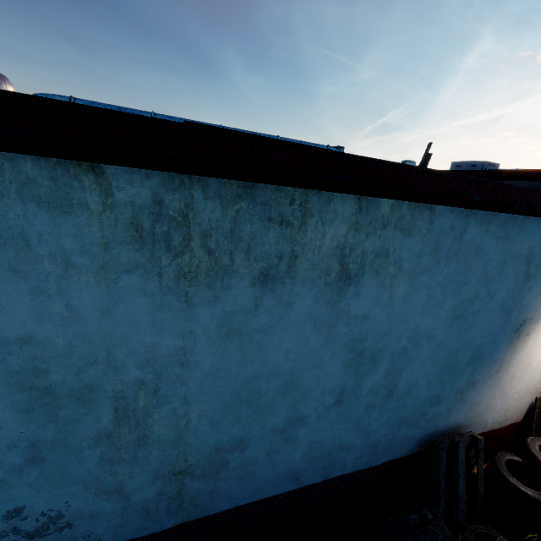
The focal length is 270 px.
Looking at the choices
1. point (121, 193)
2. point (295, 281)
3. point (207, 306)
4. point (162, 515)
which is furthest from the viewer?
point (162, 515)

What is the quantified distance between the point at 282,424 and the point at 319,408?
39cm

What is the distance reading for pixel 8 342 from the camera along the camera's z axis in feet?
5.28

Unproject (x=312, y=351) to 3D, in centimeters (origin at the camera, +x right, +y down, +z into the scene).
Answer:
(37, 72, 242)

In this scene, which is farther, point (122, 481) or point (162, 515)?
point (162, 515)

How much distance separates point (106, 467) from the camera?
2107mm

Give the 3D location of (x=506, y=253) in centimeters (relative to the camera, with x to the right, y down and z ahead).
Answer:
(251, -18, 288)

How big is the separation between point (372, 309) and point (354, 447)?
5.86ft

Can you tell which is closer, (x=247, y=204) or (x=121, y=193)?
(x=121, y=193)

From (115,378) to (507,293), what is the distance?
4.05 metres

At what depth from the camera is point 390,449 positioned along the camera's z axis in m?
3.38

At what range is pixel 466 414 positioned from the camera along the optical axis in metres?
3.73

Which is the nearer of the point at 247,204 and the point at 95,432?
the point at 247,204

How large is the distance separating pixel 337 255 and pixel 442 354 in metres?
2.01

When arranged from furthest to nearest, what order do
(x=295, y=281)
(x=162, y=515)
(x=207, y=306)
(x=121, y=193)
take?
(x=162, y=515) → (x=295, y=281) → (x=207, y=306) → (x=121, y=193)

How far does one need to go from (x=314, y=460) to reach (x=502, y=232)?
10.2 feet

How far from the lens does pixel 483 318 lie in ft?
10.3

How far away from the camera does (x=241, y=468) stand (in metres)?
2.61

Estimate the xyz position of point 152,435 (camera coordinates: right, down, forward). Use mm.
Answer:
(-939, 1316, 2154)

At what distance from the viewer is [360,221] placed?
7.04 ft

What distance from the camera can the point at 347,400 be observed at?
2799mm

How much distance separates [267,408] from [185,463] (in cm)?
84

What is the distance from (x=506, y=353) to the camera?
356cm
